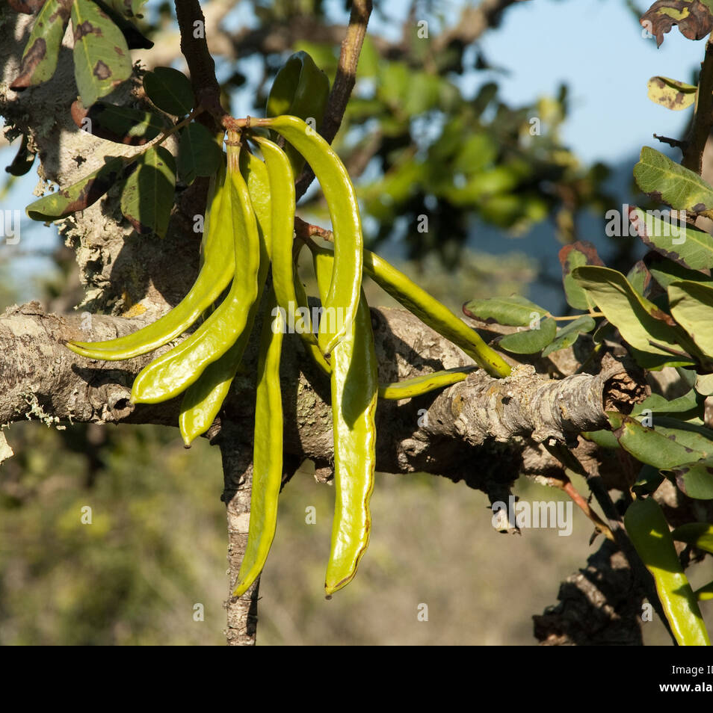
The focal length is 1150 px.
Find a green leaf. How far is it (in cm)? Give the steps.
Location: (631, 314)
Endpoints: (583, 266), (681, 365)
Size in the image = √((681 − 583)² + (365 − 266)²) = 139 px
Physical size ≈ 5.4 cm
Distance from the camera = focal length × physical size / size in the image = 1150 × 5.4 / 139 = 44.7 cm
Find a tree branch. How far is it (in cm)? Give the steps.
Location: (239, 538)
Endpoints: (233, 437), (243, 645)
Size in the image = √((243 − 233)² + (645 − 437)²) = 208 px
Physical size ≈ 9.4 cm
Distance from the camera = focal length × physical size / size in the image = 1150 × 9.4 / 208 = 52.0 cm
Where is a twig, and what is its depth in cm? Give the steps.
Location: (610, 521)
Endpoints: (557, 441), (674, 641)
Size in the image = √((674 − 557)² + (641 − 441)²) = 232 px
Physical size ≈ 10.9 cm
Distance from the camera = focal length × physical size / size in the image = 1150 × 10.9 / 232 = 54.0 cm
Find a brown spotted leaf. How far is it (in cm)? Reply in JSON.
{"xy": [667, 440], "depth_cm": 43.4}
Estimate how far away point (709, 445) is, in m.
0.439
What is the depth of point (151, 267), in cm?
54.4
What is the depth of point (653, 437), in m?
0.432
